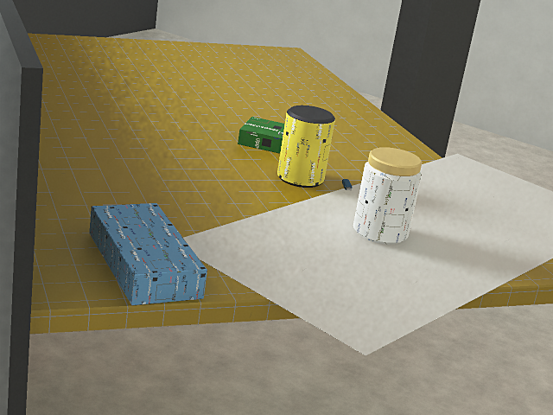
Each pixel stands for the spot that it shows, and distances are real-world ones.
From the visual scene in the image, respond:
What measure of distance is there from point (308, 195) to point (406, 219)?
18.8cm

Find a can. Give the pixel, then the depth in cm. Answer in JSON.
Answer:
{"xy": [306, 146], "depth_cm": 144.0}

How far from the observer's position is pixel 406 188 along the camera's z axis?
4.218 feet

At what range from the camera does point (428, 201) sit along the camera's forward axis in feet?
4.89

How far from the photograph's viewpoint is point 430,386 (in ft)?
7.86

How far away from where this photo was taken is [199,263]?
43.50 inches

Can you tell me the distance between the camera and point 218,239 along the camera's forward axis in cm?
126.1

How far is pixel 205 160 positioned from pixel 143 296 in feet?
1.56

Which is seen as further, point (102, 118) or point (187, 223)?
point (102, 118)

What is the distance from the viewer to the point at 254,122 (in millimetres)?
1635

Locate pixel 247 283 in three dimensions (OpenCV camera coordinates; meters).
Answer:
(-0.035, 0.091, 1.160)

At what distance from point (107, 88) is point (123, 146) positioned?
296 mm

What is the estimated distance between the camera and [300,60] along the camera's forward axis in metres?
2.18

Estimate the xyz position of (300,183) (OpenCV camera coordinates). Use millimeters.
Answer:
(36, -36, 1464)

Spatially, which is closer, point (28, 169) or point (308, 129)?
point (28, 169)

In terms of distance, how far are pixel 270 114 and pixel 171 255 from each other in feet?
2.34

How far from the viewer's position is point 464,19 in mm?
2750

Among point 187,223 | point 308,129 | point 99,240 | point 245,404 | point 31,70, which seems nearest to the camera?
point 31,70

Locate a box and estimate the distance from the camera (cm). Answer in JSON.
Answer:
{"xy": [147, 253], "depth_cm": 110.8}
